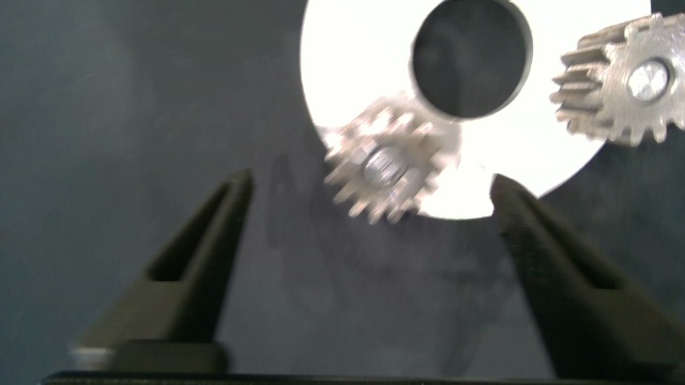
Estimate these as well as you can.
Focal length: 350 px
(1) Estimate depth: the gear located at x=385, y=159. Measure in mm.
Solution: 120 mm
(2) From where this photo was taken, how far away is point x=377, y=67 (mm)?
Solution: 149 mm
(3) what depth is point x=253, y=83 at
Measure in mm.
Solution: 161 mm
